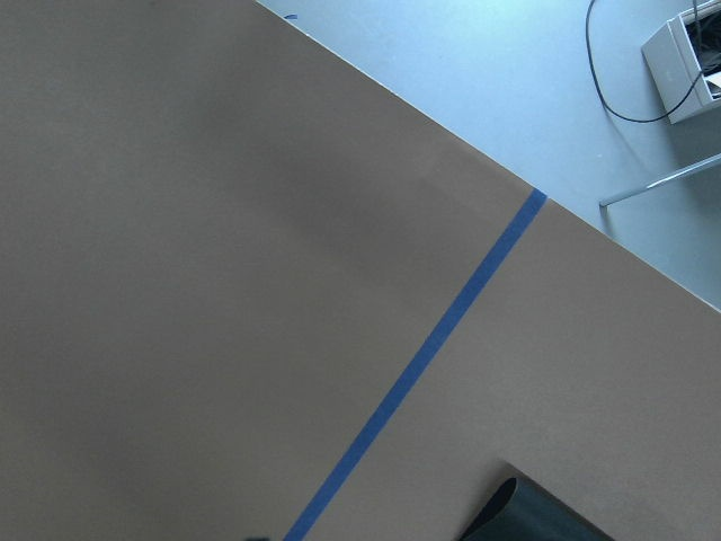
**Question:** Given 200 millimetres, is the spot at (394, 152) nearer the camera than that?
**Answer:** no

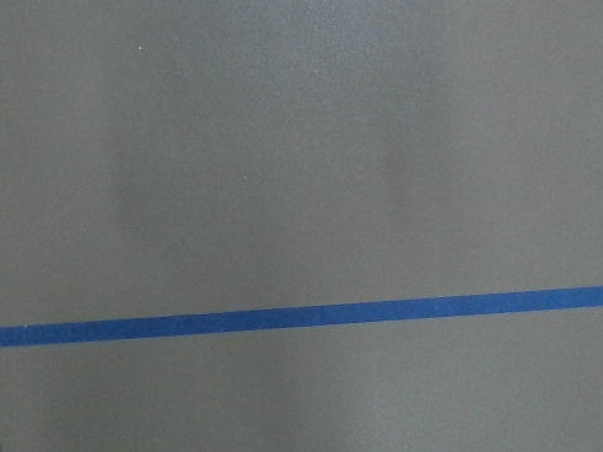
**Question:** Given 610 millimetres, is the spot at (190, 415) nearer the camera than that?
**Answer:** yes

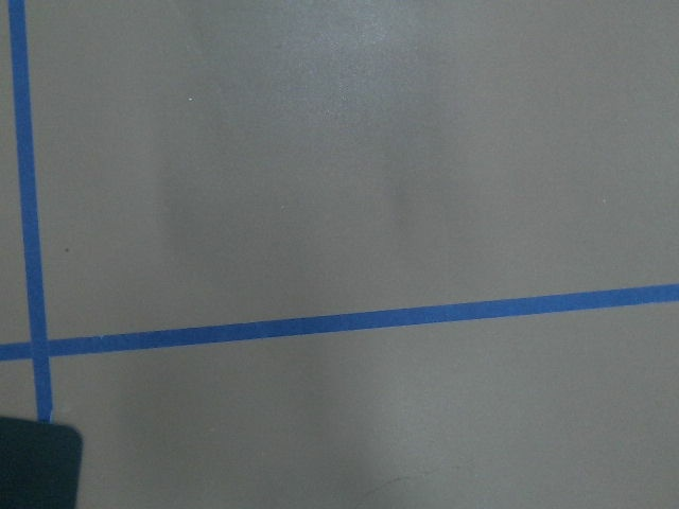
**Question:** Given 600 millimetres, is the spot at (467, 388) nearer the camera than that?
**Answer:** yes

